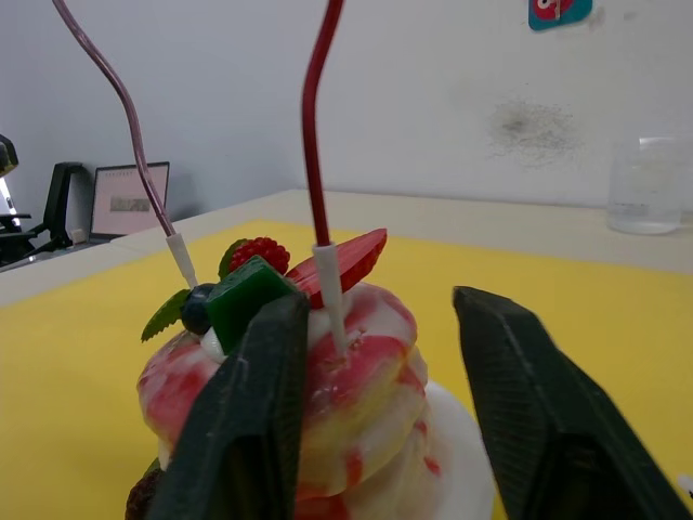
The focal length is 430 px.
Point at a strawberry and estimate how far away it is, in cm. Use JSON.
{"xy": [263, 246], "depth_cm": 12.4}
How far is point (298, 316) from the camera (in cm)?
8.9
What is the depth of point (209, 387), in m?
0.07
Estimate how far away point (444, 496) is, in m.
0.13
